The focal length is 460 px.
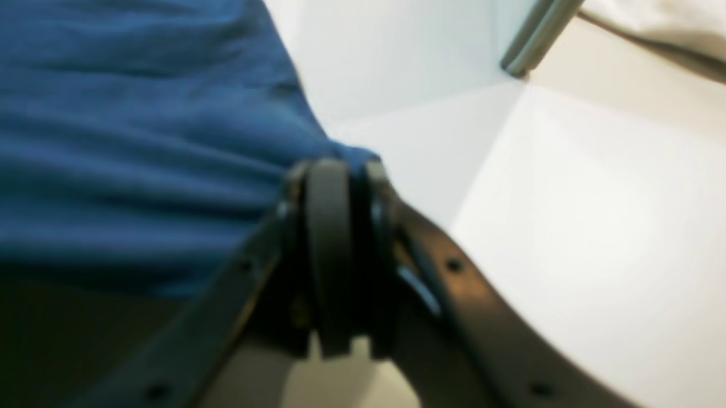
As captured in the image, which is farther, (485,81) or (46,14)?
(485,81)

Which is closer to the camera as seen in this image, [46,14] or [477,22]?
[46,14]

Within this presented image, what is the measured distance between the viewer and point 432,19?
370 mm

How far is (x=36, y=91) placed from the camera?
0.241 meters

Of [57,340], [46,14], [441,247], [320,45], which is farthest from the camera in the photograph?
[320,45]

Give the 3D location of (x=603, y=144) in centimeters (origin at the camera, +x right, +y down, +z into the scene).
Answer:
(17.6, -4.4, 34.8)

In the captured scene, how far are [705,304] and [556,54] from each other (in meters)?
0.213

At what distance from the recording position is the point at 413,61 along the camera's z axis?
0.344 metres

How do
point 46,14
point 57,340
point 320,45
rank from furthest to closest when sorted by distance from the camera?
point 320,45
point 46,14
point 57,340

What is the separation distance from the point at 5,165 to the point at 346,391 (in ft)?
0.643

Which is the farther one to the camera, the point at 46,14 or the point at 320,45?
the point at 320,45

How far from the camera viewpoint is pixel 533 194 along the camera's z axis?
0.311 metres

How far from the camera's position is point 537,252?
0.291m

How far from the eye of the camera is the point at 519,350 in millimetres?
62

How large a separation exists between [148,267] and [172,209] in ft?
0.098

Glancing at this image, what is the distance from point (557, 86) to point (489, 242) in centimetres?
15.5

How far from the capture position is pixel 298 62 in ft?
1.049

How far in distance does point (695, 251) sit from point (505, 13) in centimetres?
21.8

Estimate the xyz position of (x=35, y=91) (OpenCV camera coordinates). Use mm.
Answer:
(-172, -59, 241)

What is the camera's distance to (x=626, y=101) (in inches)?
14.74

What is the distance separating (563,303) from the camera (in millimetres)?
277

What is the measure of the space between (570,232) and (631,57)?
0.196 meters

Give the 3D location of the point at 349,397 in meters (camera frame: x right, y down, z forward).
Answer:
(-0.007, 0.096, 0.225)
